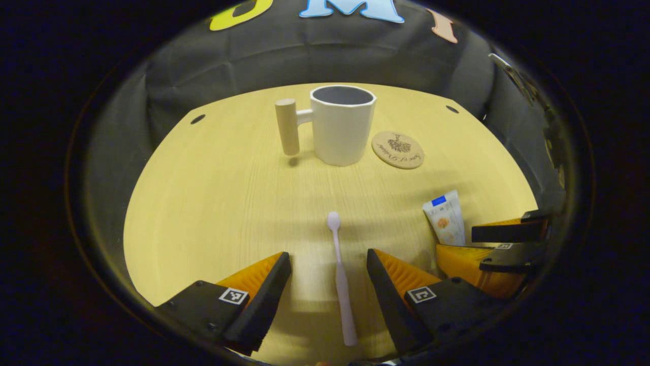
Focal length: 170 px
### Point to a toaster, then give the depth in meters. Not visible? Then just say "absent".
absent

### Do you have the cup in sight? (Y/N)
Y

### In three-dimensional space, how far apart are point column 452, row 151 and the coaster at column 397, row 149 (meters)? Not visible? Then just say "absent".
0.149 m

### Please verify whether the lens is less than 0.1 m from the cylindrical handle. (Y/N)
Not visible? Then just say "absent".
N

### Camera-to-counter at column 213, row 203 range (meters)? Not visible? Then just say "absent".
It's about 0.198 m away.

